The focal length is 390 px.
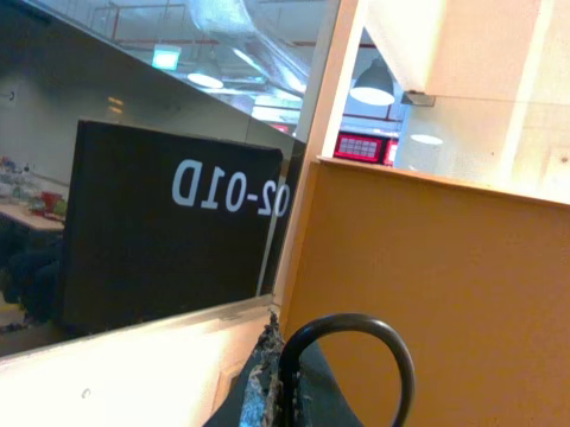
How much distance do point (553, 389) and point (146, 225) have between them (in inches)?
32.26

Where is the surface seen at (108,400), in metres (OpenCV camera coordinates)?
(-0.276, 0.293, 0.606)

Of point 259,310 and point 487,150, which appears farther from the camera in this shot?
point 487,150

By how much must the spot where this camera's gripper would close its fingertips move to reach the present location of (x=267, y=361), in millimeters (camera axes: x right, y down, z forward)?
(-5, -5, -20)

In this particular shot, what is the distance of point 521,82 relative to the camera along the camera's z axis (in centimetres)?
167.1

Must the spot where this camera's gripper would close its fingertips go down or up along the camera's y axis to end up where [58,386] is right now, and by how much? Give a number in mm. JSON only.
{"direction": "down", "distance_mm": 201}

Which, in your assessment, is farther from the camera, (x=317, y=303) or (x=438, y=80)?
(x=438, y=80)

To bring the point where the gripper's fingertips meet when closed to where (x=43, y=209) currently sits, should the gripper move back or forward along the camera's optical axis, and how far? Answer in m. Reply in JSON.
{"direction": "forward", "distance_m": 0.412}

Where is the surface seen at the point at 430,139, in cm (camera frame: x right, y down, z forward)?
(73.9, -37.7, 193.5)

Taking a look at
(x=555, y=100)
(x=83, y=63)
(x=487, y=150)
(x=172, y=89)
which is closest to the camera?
(x=83, y=63)

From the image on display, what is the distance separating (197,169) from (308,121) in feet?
1.394

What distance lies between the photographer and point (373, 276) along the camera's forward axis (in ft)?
3.009

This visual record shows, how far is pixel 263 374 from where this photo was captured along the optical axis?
0.231 ft

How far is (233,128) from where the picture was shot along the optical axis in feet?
2.597

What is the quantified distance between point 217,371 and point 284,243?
1.220 feet

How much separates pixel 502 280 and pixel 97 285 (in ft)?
2.465

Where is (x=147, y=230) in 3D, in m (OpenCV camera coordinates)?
(-0.233, 0.029, 0.661)

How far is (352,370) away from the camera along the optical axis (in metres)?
0.939

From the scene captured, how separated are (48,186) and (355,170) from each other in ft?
2.172

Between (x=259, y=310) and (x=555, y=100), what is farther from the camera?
(x=555, y=100)

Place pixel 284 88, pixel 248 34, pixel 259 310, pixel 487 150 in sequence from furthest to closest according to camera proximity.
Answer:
1. pixel 487 150
2. pixel 259 310
3. pixel 284 88
4. pixel 248 34

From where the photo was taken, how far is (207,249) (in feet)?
2.634

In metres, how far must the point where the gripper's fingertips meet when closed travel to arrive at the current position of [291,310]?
0.972

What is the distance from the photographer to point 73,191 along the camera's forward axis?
53.6cm

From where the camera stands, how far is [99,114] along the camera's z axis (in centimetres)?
54.2

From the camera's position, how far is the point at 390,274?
2.936 ft

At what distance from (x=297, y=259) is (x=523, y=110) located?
138.0 cm
